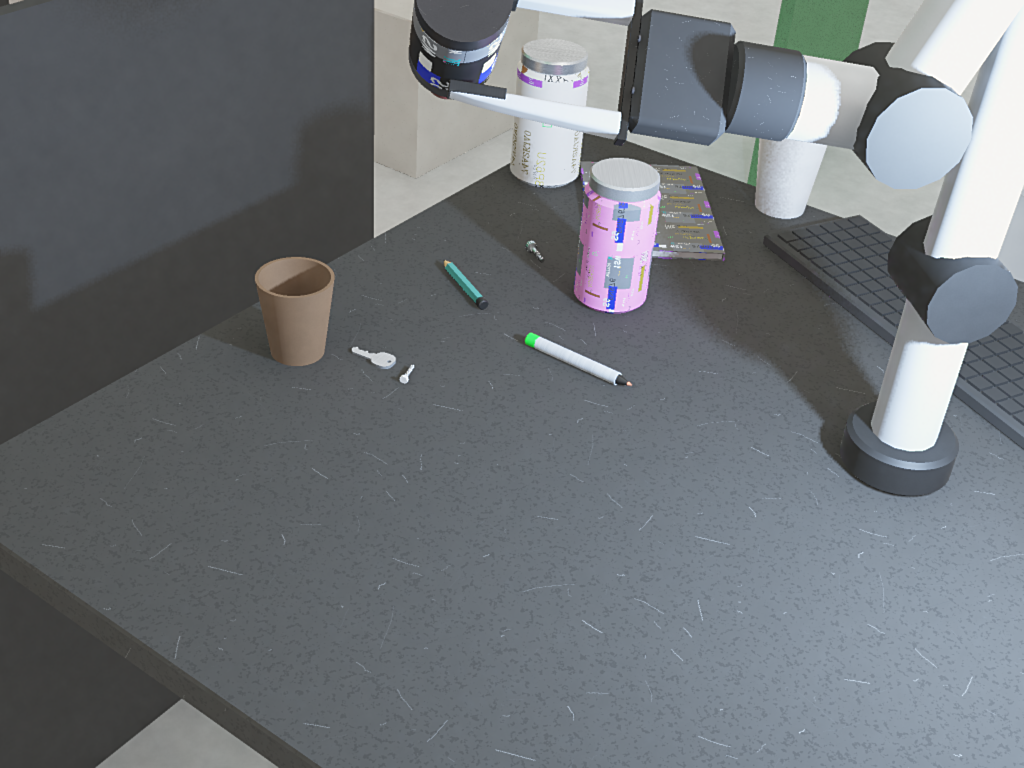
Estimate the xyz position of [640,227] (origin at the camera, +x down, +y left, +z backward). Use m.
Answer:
(-0.145, -0.119, -1.194)

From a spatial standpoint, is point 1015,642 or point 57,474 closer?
point 1015,642

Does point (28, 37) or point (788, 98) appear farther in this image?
point (28, 37)

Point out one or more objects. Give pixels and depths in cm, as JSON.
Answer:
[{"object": "key", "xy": [376, 358], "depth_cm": 115.9}, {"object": "pencil", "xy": [466, 285], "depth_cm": 125.8}]

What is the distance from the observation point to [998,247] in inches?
37.24

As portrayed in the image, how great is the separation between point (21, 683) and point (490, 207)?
0.892 m

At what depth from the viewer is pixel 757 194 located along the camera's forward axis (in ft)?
4.733

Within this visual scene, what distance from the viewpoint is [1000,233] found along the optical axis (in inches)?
36.87

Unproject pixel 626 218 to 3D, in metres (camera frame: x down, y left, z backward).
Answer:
(-0.152, -0.105, -1.184)

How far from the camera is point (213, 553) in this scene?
3.114 ft

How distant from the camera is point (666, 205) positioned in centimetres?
142.3

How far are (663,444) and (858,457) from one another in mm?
159

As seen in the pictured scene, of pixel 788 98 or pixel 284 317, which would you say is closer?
pixel 788 98

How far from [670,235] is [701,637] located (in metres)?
0.567

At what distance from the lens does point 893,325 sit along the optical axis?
1241 mm

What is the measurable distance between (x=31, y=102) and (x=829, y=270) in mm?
843

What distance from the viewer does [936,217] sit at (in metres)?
0.951

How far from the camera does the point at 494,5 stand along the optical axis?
741mm
